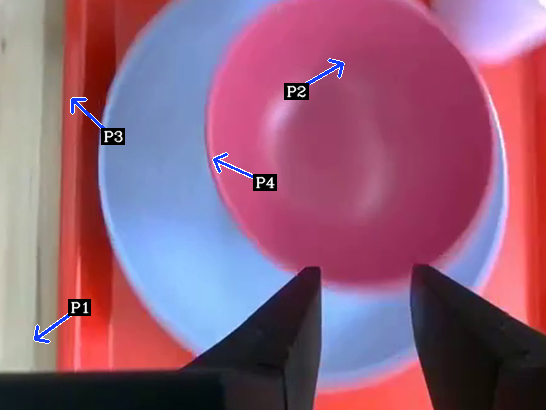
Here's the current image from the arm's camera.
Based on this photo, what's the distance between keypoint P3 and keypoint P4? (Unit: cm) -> 10 centimetres
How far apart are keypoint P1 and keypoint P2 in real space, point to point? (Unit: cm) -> 22 centimetres
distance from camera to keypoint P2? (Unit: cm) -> 22 centimetres
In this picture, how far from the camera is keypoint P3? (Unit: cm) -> 23 centimetres
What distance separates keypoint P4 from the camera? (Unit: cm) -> 17 centimetres
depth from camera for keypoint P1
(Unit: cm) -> 24 centimetres
